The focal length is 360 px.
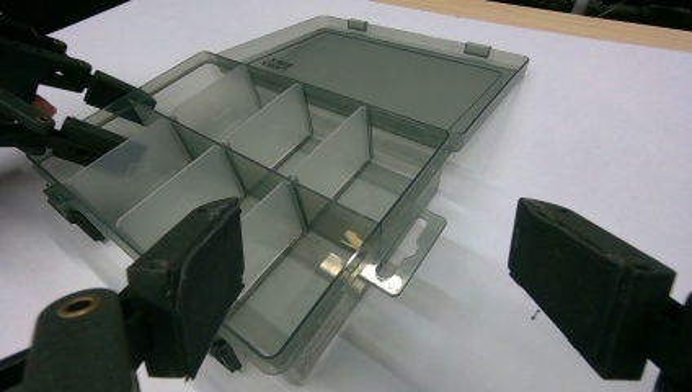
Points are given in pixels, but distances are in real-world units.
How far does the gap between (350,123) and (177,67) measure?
14.5cm

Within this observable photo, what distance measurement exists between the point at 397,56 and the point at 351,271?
0.761 feet

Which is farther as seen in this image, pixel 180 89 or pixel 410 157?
pixel 180 89

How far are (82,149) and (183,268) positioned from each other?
0.177 m

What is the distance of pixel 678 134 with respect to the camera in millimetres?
211

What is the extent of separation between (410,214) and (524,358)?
0.241ft

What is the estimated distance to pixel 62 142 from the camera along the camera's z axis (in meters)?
0.185

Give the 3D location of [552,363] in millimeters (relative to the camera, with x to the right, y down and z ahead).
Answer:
(82, 67, 140)

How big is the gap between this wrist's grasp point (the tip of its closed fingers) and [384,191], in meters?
0.094

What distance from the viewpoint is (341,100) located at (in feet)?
0.664

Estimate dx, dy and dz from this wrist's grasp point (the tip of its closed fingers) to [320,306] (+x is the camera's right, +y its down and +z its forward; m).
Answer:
(-0.017, 0.031, 0.008)

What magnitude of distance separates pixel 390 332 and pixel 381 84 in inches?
7.59

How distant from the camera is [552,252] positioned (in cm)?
7.9

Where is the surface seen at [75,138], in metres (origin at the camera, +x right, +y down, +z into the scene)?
(-0.144, -0.031, 0.188)

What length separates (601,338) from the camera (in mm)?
67

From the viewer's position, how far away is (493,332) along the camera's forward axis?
15.0cm

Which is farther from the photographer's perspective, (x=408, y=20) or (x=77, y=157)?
(x=408, y=20)

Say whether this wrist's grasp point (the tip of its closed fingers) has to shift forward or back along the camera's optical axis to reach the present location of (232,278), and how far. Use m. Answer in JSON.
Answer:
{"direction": "back", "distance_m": 0.028}

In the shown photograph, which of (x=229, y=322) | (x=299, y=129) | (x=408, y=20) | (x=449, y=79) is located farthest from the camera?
(x=408, y=20)

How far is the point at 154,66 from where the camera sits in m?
0.340

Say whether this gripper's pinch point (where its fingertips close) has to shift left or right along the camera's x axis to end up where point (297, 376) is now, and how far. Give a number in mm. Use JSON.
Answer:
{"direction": "left", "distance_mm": 27}

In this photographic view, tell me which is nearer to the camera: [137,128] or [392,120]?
[392,120]

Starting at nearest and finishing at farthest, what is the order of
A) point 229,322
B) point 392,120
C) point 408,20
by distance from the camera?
1. point 229,322
2. point 392,120
3. point 408,20

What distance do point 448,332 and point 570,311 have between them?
0.085 meters

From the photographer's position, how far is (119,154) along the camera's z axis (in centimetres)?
19.0

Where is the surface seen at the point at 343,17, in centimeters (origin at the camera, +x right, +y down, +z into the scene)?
(-0.2, -18.7, 37.1)

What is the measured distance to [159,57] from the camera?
0.351m
